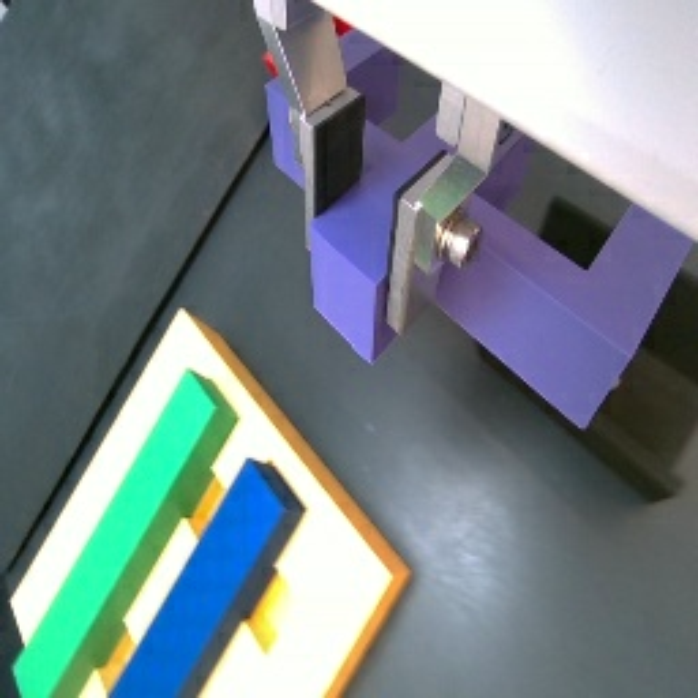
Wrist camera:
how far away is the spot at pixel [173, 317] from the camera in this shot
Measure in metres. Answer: Looks like 0.428 metres.
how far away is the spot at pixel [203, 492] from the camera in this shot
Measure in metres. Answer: Looks like 0.308 metres.
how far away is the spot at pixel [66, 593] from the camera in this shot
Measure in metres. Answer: Looks like 0.293 metres.
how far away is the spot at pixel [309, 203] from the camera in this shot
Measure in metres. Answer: Looks like 0.159 metres.
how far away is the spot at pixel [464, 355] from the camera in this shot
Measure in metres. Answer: Looks like 0.310 metres.
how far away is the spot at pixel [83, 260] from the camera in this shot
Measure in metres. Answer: Looks like 0.401 metres.
